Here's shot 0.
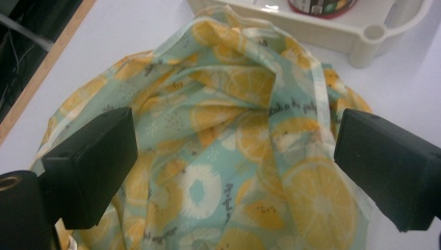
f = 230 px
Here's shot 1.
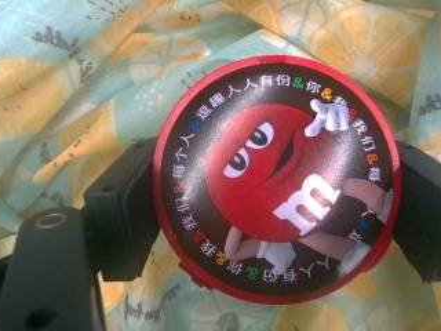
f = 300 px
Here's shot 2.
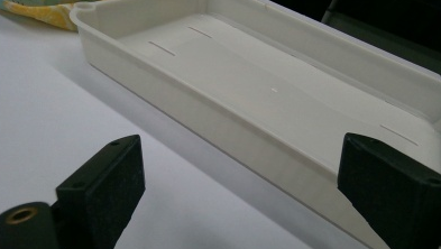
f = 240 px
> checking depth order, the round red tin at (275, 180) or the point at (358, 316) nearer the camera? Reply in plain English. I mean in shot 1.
The round red tin at (275, 180) is closer to the camera.
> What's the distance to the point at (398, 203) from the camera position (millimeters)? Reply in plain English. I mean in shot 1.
80 mm, roughly.
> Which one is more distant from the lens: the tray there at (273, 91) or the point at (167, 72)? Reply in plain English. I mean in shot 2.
That's the tray there at (273, 91).
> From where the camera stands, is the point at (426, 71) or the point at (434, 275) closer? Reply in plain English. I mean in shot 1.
That's the point at (434, 275).
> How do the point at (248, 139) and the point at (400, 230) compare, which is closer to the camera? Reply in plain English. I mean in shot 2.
Should be the point at (400, 230).
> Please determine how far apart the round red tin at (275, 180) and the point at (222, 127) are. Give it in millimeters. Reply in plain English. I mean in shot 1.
The distance is about 21 mm.
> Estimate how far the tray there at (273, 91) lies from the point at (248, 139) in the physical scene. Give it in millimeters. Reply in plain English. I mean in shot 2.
I get 103 mm.
